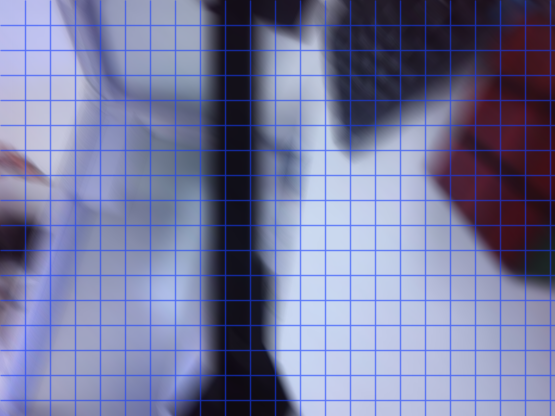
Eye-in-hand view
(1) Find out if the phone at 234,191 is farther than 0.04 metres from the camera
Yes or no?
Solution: Yes.
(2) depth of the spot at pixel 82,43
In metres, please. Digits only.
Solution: 0.600
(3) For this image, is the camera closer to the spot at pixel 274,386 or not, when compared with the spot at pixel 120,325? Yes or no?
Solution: Yes.
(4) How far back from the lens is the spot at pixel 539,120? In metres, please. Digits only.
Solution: 0.098
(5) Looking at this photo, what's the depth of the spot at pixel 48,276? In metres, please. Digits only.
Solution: 0.657
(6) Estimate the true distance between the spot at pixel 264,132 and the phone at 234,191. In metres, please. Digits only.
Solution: 0.717
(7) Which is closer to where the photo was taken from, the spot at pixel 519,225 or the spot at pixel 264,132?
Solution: spot at pixel 519,225
